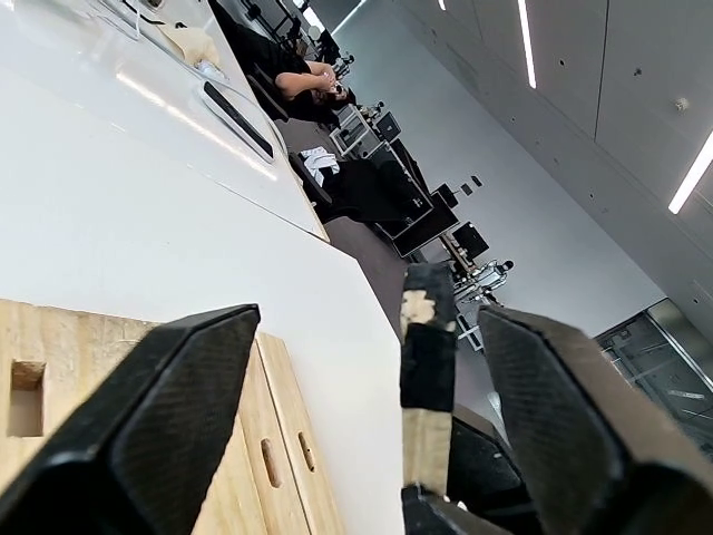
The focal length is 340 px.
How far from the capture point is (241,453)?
0.705 feet

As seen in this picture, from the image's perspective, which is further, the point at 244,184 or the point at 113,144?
the point at 244,184

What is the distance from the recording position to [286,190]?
64.7cm

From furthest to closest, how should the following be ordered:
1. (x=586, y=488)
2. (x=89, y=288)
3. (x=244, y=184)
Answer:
(x=244, y=184)
(x=89, y=288)
(x=586, y=488)

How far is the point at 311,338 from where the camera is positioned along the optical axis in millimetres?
400

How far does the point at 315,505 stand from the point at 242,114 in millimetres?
697

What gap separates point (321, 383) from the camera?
0.362 meters

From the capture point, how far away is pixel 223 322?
79 millimetres

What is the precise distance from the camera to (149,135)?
38.5cm

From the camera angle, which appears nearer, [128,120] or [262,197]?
[128,120]

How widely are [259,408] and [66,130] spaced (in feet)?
0.942

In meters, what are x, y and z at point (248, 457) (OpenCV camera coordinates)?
(-0.075, 0.108, 0.221)

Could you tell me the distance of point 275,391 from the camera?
27.5 cm

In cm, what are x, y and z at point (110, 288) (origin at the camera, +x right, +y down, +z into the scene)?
(-17.4, -0.3, 23.3)

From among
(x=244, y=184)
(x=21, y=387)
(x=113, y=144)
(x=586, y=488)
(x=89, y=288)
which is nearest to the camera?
(x=586, y=488)

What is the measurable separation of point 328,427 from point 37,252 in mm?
259

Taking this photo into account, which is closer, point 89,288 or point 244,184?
point 89,288

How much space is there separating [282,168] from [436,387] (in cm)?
70.3

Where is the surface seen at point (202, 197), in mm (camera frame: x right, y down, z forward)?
(-188, -109, 393)

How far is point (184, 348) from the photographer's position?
65mm

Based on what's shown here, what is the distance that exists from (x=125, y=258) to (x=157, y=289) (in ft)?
0.105

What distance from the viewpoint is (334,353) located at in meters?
0.422

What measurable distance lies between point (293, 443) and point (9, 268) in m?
0.208
